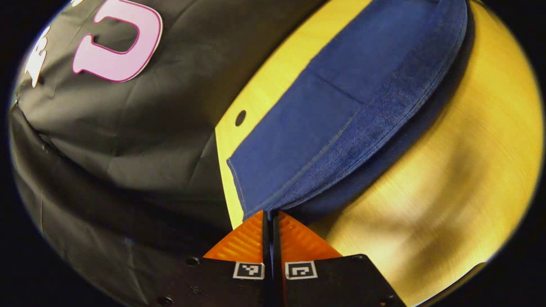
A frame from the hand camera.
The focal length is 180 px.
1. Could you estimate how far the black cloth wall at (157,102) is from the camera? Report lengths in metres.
0.45 m
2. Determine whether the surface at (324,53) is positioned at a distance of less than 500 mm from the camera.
yes
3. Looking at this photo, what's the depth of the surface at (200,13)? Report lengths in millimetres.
308 mm
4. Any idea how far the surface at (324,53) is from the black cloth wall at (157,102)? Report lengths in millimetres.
491 mm
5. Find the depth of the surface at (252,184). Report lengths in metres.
0.34 m
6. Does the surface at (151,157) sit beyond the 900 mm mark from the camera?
no
